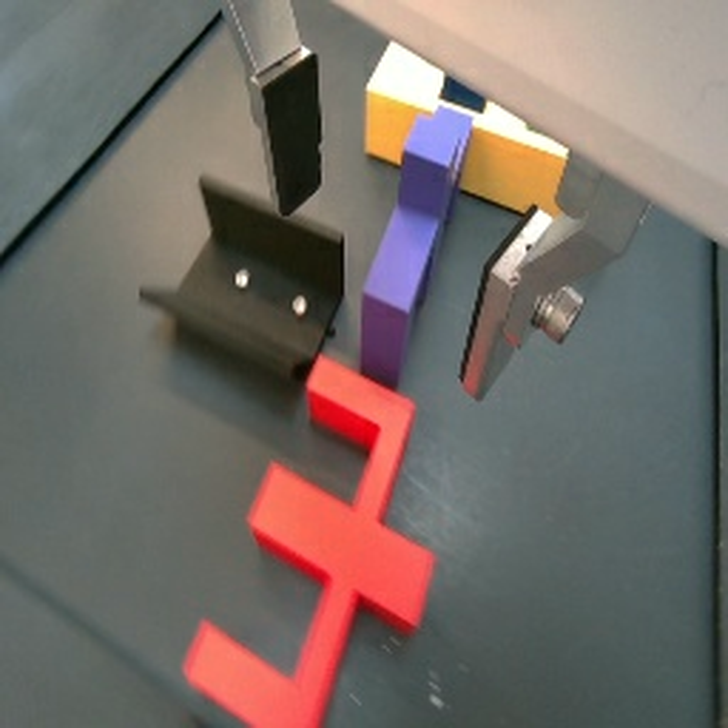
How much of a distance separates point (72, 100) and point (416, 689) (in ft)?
1.50

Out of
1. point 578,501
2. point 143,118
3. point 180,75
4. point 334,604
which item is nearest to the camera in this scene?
point 334,604

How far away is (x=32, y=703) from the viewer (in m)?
0.22

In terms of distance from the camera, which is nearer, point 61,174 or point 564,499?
point 564,499

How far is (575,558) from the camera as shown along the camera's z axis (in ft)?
0.89

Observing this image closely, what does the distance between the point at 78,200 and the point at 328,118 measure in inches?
9.40

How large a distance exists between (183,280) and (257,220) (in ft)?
0.23

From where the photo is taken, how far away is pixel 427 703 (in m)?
0.24

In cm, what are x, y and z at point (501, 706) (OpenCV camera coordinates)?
(7.9, 14.0, 23.9)

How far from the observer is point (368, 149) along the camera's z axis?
1.359ft

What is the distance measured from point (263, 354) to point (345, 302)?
8.8cm

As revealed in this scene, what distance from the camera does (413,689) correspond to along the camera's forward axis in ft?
0.80

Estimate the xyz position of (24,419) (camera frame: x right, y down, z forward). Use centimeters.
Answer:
(-23.1, 2.9, 30.6)

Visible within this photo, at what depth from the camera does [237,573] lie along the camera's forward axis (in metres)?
0.27

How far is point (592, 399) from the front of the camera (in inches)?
12.46

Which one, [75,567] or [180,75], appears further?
[180,75]

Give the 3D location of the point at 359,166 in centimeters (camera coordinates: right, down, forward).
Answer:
(0.4, -13.8, 41.5)

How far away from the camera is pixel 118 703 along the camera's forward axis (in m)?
0.22

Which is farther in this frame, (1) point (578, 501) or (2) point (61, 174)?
(2) point (61, 174)

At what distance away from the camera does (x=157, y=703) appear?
229mm

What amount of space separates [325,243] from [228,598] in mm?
186

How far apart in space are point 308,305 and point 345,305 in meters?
0.03

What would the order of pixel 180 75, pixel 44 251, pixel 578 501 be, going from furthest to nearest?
pixel 180 75 > pixel 44 251 > pixel 578 501
